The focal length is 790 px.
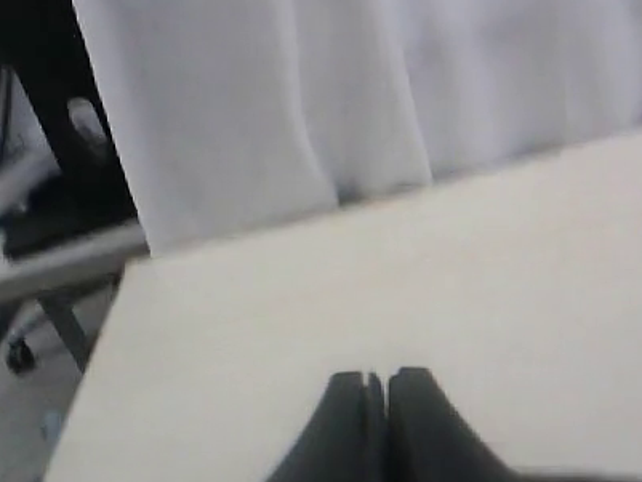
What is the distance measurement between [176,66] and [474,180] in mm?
271

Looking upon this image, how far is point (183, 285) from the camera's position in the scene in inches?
26.17

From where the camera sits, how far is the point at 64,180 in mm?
1068

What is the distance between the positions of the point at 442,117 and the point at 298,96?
0.125 m

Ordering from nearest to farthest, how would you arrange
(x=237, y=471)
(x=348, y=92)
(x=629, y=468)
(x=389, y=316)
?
1. (x=629, y=468)
2. (x=237, y=471)
3. (x=389, y=316)
4. (x=348, y=92)

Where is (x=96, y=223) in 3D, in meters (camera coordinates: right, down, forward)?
(-0.266, -0.021, 0.968)

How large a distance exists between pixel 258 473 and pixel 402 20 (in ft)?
1.237

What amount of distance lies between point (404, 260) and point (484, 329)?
11.8 cm

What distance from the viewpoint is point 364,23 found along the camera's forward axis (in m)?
0.629

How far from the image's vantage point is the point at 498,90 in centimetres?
66.6

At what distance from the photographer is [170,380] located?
0.548 meters

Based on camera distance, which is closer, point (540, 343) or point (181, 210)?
point (540, 343)

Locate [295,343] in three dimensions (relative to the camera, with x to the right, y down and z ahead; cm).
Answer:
(-1.8, 7.1, 54.6)

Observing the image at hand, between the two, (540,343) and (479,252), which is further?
(479,252)

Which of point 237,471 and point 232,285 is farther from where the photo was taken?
point 232,285

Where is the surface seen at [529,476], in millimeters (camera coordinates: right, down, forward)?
(104, 117, 386)

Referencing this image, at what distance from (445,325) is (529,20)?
0.285 metres

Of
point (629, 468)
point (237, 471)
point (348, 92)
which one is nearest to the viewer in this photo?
point (629, 468)

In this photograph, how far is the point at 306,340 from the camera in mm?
544

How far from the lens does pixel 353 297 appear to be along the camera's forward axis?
1.893 feet

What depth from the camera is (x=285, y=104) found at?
657mm

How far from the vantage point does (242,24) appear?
2.061 feet

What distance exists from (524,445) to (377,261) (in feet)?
0.780
